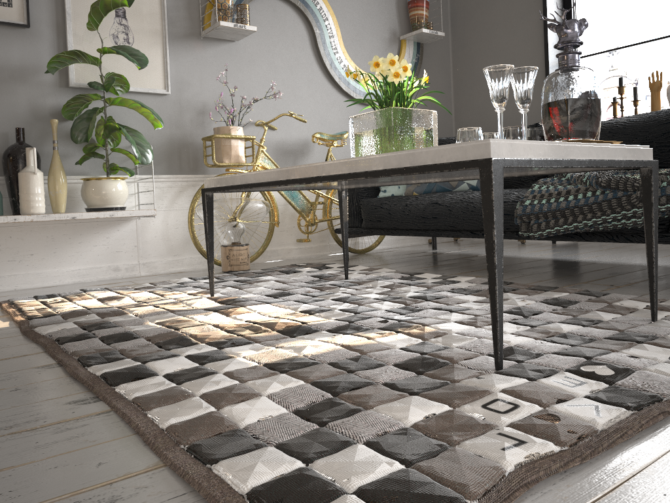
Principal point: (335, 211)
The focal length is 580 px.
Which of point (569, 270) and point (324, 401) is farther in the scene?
point (569, 270)

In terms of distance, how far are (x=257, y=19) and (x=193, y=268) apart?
1737mm

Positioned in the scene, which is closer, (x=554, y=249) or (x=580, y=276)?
(x=580, y=276)

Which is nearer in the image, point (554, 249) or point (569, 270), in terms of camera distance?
point (569, 270)

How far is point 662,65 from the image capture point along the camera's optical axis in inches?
1293

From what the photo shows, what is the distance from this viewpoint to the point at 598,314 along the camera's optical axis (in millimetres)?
1750

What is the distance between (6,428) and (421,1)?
4341 mm

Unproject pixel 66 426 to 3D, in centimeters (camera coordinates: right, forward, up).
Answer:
(-50, 107, -39)

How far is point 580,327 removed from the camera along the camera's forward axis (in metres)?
1.60

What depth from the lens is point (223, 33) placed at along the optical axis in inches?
144

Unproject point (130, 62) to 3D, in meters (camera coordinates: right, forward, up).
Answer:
(-1.21, 3.42, 0.88)

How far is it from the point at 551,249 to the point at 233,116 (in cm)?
228

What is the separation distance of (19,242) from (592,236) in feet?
9.26

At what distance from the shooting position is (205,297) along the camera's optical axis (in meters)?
2.36

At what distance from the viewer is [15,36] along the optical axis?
3083mm

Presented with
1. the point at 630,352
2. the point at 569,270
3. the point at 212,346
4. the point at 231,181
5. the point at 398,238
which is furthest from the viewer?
the point at 398,238

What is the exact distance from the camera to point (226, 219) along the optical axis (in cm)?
320

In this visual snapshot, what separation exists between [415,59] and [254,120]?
1.62 m

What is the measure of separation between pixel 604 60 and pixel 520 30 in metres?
35.3

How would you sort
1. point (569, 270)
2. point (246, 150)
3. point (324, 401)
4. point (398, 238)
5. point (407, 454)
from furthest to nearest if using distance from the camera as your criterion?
point (398, 238), point (246, 150), point (569, 270), point (324, 401), point (407, 454)

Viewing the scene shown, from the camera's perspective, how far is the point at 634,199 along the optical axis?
2152 millimetres

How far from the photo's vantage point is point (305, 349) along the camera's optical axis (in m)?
1.44

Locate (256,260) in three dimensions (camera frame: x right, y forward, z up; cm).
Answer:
(-53, 391, -33)
